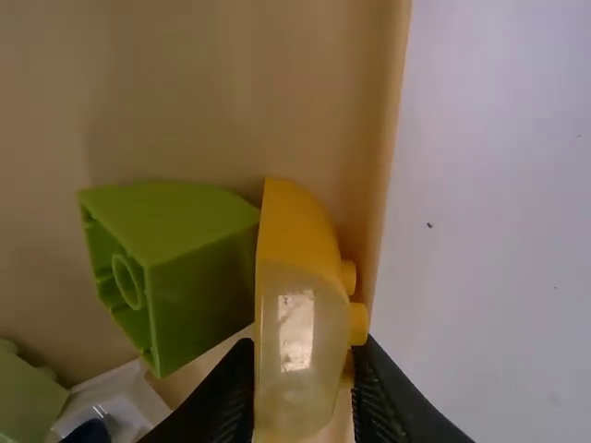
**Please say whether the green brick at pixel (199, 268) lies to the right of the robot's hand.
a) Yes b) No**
b) No

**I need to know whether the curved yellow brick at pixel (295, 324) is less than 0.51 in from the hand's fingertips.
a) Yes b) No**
b) No

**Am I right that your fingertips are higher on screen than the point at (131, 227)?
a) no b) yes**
a) no

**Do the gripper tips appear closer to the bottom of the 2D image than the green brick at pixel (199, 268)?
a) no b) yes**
b) yes

